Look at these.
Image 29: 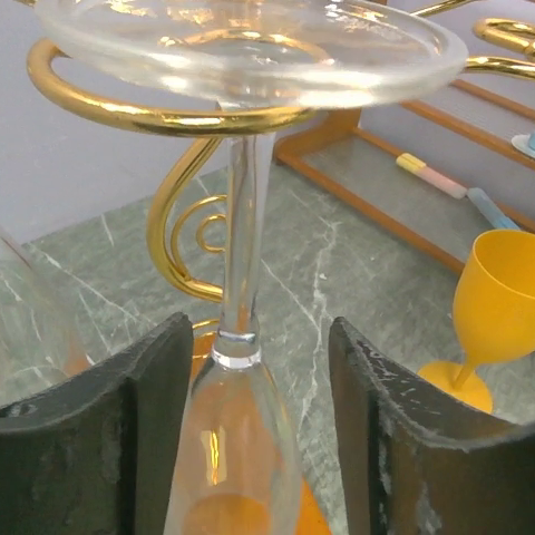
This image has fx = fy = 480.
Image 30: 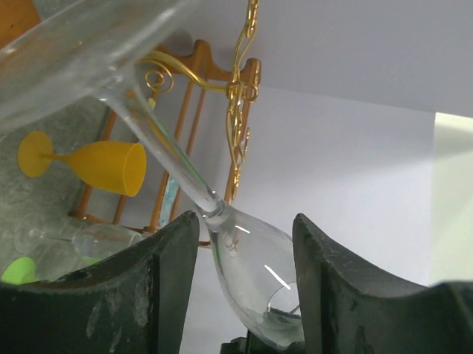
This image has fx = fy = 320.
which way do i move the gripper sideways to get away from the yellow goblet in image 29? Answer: Left
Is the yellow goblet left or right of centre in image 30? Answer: Left
